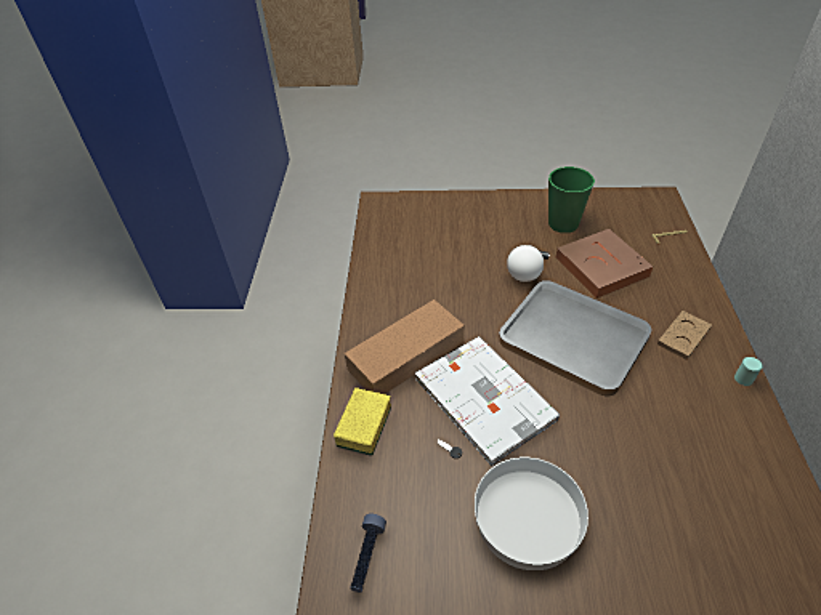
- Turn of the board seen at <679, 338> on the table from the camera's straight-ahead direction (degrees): 45
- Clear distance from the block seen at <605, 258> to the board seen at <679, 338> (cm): 9.9
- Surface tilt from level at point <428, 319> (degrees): 0
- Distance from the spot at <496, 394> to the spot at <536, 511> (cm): 18.7
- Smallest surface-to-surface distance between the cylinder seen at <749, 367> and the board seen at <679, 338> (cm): 7.0
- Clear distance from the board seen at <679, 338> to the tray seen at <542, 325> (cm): 1.5
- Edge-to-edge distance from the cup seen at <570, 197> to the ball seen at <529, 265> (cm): 11.6
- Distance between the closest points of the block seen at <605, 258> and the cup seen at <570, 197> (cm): 4.5
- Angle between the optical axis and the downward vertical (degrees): 44
